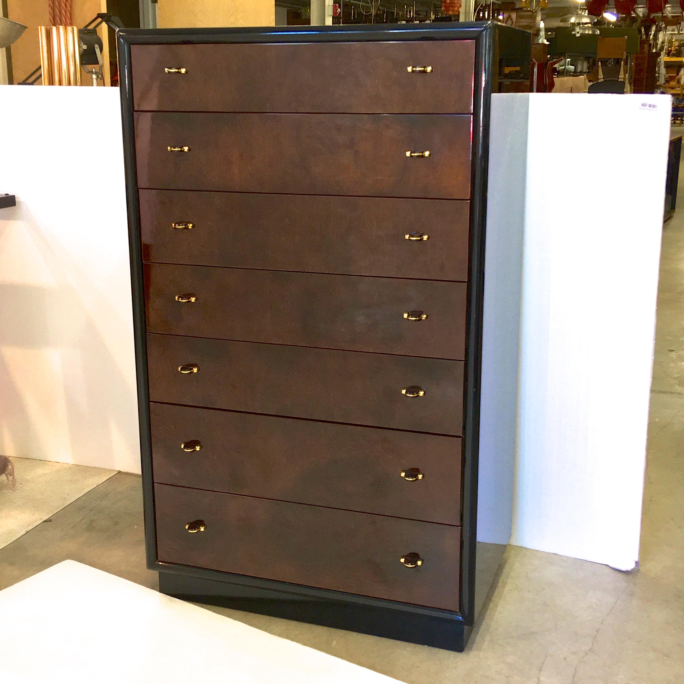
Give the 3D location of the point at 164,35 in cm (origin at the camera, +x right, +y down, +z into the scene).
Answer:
(-39, -68, 184)

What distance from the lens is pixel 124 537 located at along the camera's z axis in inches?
103

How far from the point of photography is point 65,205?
114 inches

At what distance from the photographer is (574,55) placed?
789 cm

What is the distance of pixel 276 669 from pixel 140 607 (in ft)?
1.21

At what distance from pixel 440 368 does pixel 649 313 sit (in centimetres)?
73

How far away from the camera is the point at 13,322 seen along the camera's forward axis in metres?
3.11

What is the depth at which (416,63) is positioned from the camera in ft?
5.55

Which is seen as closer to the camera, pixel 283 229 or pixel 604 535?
pixel 283 229

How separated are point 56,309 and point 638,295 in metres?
2.01

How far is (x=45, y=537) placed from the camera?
104 inches

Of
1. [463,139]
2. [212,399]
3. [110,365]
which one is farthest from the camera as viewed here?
[110,365]

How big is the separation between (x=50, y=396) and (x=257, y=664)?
6.53ft

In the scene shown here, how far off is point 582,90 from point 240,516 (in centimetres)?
310

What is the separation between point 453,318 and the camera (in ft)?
5.93

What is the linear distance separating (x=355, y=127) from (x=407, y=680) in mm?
1263

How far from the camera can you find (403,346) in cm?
186

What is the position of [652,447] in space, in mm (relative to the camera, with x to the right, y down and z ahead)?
(1196, 408, 3197)

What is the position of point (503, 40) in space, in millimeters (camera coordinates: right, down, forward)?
(357, -667, 1840)

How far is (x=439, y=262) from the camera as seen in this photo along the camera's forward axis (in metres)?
1.79

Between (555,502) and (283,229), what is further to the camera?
(555,502)

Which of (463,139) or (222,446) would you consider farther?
(222,446)

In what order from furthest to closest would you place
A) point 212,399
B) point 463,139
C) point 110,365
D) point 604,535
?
point 110,365 → point 604,535 → point 212,399 → point 463,139
